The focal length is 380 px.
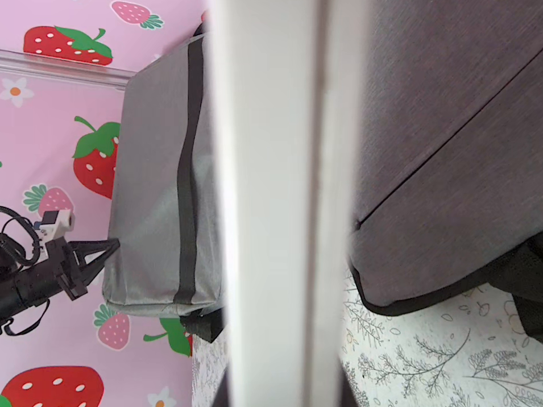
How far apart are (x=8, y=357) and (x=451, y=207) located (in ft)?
2.843

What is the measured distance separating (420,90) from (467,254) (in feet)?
0.335

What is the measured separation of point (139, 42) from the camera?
77.6cm

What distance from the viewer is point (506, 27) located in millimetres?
195

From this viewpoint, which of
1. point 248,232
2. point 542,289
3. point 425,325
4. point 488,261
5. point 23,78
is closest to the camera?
point 248,232

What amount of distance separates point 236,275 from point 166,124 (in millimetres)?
528

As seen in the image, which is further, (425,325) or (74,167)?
(74,167)

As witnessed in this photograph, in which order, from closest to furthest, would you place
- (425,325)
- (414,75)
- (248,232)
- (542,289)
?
(248,232) < (542,289) < (414,75) < (425,325)

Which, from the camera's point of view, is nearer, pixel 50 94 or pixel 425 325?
pixel 425 325

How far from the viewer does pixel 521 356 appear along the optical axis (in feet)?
0.761

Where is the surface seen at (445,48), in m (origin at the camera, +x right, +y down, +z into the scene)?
(0.110, -0.092, 0.229)

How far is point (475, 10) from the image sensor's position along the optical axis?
21.0cm

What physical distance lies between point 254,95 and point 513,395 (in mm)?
269

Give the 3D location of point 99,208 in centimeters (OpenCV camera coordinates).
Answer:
(-38.4, 0.5, 87.6)

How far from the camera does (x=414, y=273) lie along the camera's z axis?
0.271m

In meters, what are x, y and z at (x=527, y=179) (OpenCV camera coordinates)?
(0.134, -0.012, 0.196)

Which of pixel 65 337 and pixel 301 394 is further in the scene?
pixel 65 337

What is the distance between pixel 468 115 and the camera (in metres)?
0.219

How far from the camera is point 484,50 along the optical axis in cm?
20.7

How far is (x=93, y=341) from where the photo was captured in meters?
0.853

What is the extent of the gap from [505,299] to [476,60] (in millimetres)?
136

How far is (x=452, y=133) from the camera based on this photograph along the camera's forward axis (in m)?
0.230

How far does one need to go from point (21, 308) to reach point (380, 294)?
0.513 m
